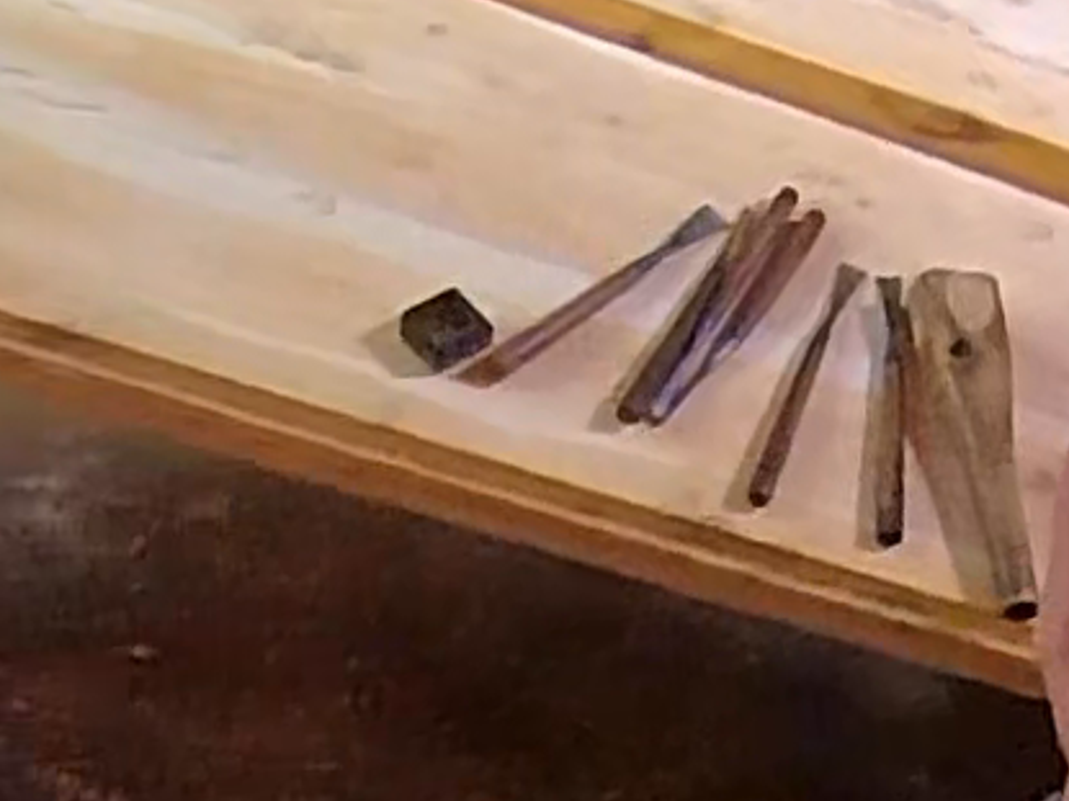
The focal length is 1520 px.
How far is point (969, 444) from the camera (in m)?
1.056
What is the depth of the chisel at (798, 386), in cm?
109.6
